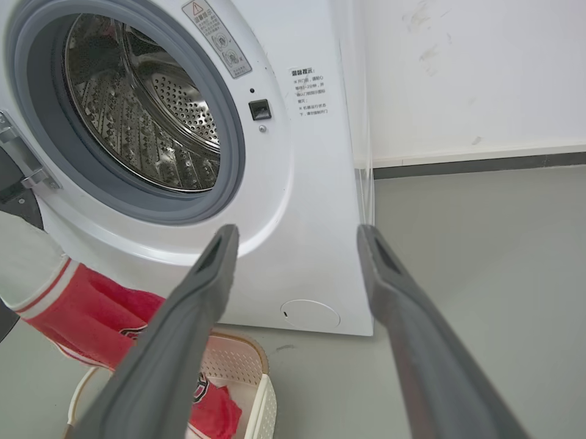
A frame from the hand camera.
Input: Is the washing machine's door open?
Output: Yes, it's open.
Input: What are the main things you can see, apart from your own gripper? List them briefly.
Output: Washing machine, red and white cloth item, basket, floor, wall
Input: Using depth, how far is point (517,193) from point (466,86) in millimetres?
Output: About 328 millimeters.
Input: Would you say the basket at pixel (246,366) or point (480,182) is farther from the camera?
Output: Point (480,182).
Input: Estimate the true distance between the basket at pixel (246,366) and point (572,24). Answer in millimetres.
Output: About 1037 millimeters.
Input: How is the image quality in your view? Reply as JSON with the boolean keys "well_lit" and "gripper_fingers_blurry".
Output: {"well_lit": true, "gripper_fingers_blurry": true}
